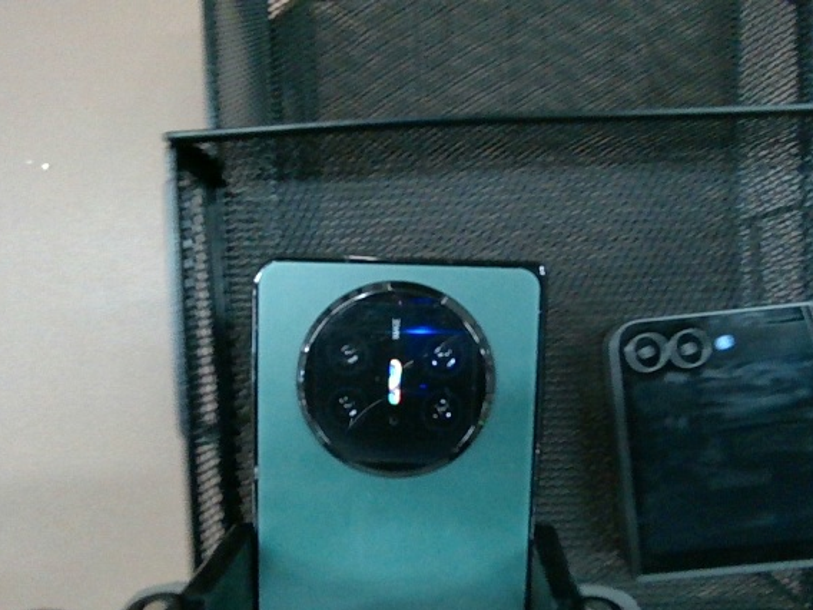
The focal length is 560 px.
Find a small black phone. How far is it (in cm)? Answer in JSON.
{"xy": [737, 437], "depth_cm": 17.2}
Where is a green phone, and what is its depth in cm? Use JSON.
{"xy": [395, 544], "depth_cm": 14.3}
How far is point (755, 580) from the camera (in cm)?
28.9
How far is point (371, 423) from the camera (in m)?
0.138
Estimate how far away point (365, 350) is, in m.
0.137
